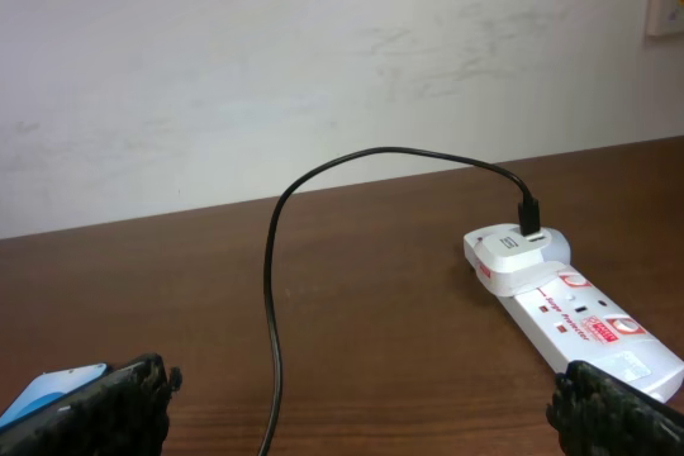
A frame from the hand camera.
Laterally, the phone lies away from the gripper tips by 27.3 cm left.
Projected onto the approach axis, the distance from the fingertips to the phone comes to 18.8 cm.
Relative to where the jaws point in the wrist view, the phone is 19.8 cm down.
